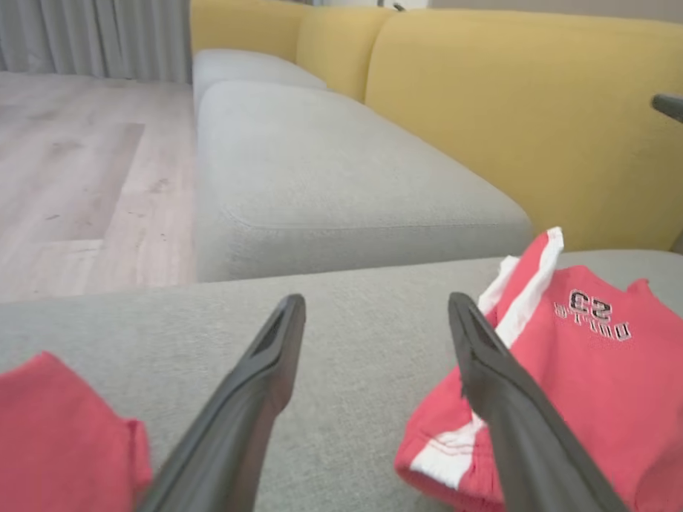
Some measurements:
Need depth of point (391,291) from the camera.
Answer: Approximately 12.3 inches.
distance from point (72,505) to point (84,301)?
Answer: Approximately 8.0 inches.
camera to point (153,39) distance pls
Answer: Approximately 113.4 inches.
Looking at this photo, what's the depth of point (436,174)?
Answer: Approximately 26.3 inches.
